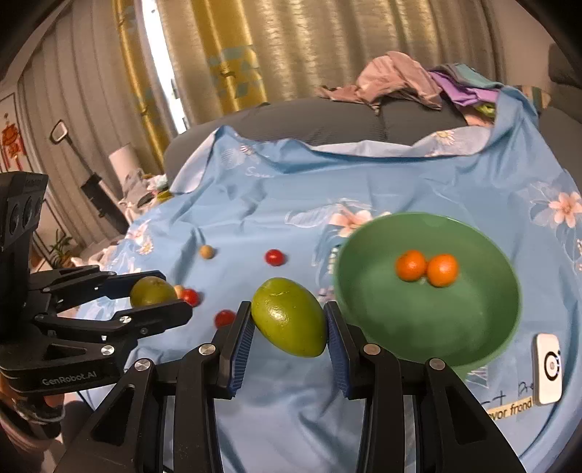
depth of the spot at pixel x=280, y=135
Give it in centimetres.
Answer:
That's 57.9cm.
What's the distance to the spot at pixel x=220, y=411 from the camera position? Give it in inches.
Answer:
It's about 7.0in away.
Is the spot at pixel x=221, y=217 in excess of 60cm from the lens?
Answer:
Nope.
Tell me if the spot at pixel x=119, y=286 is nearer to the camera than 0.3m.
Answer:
Yep.
